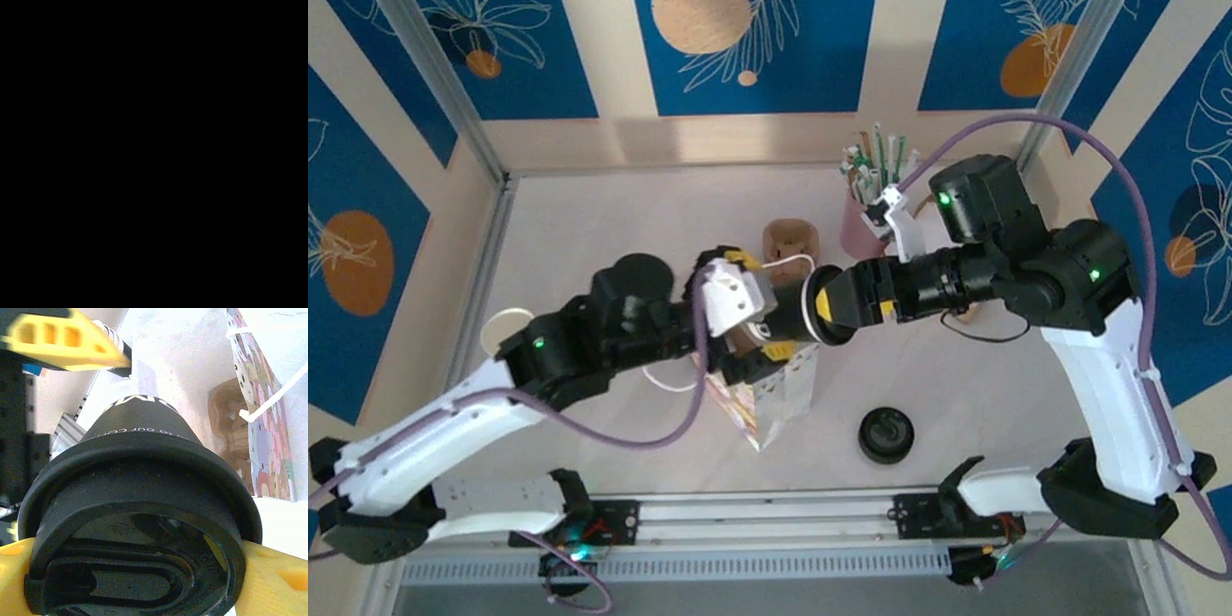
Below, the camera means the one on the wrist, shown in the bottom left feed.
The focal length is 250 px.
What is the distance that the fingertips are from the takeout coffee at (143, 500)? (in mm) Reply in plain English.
The distance separating the takeout coffee at (143, 500) from the fingertips is 41 mm.
